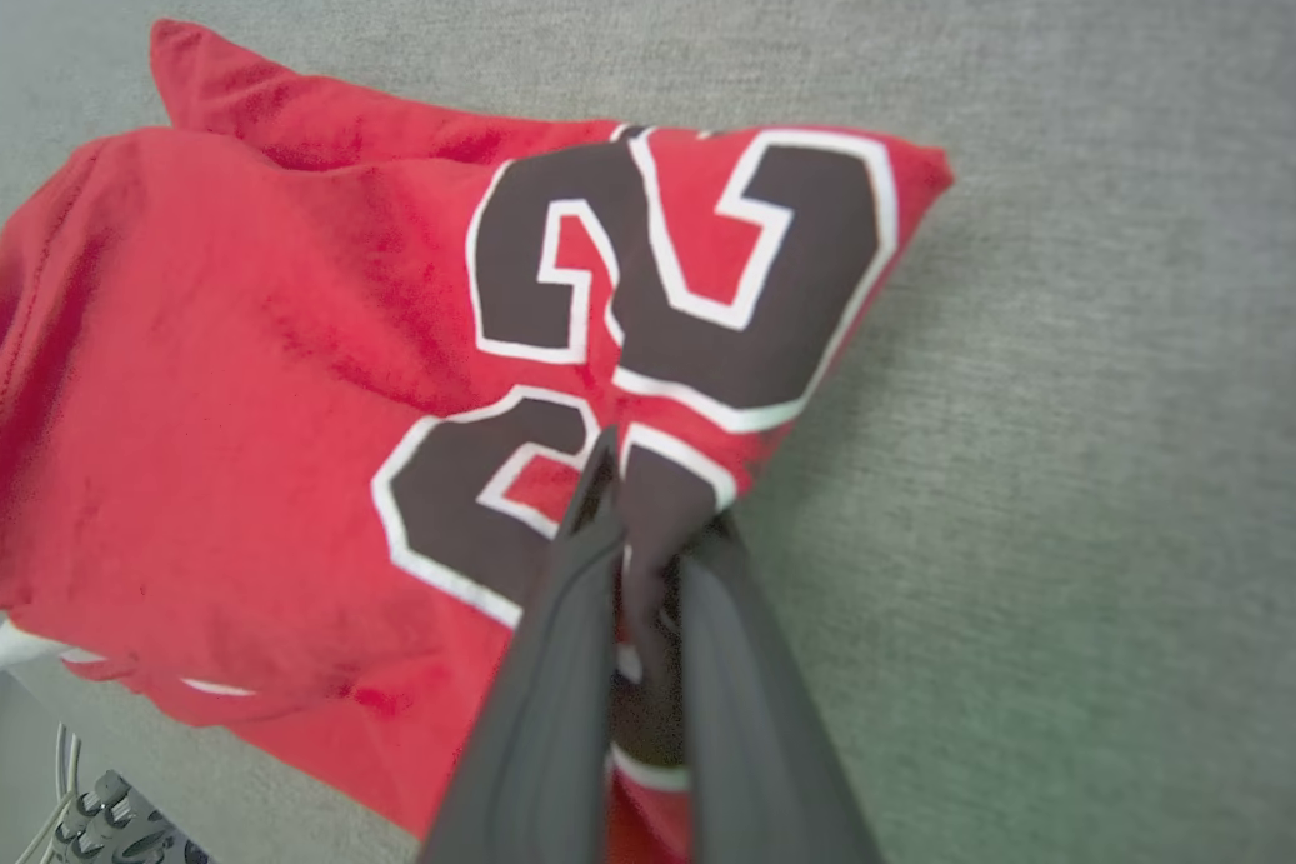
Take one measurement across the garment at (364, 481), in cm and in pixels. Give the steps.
True size ≈ 15.8 cm
Endpoints: (257, 746), (511, 119)
Apparent size = √((511 - 257)² + (746 - 119)²) = 676 px
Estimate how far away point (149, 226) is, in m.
0.14
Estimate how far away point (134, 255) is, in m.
0.14
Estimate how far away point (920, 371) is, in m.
0.11
